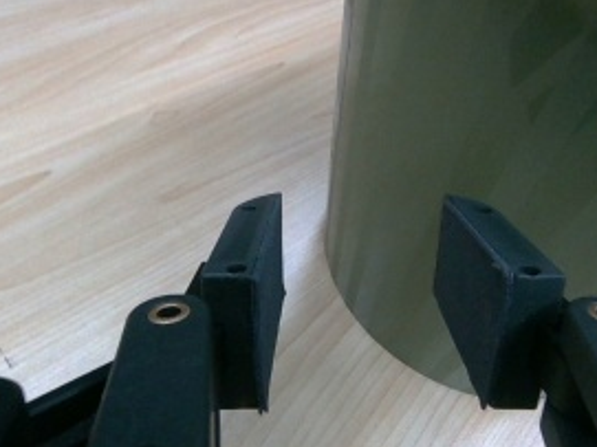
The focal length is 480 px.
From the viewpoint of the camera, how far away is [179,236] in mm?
244

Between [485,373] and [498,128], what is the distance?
6.4 cm

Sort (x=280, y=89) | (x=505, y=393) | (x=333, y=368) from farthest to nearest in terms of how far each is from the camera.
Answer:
(x=280, y=89) > (x=333, y=368) > (x=505, y=393)

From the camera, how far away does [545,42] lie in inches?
3.85

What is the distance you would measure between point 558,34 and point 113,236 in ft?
0.689

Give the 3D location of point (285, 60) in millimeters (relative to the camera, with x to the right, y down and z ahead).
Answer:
(-10, -121, 352)

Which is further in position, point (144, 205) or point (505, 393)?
point (144, 205)

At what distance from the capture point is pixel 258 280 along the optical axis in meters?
0.078

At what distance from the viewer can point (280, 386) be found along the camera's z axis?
202 mm

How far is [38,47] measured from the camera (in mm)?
330

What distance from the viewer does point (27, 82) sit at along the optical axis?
306mm

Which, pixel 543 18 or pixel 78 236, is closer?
pixel 543 18

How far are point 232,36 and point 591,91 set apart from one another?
31.2 centimetres

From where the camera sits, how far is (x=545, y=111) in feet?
0.353

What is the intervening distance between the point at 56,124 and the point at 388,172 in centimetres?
22.0

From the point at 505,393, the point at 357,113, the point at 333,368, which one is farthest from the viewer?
the point at 333,368

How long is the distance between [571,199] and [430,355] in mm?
102

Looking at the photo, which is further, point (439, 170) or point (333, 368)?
point (333, 368)

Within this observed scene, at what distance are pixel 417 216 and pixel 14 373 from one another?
0.556ft

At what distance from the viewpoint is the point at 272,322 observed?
3.61 inches

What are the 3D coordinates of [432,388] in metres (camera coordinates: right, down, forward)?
(0.059, 0.073, 0.208)

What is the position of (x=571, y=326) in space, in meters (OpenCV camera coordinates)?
(0.039, 0.015, 0.067)

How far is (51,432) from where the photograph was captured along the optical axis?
65mm
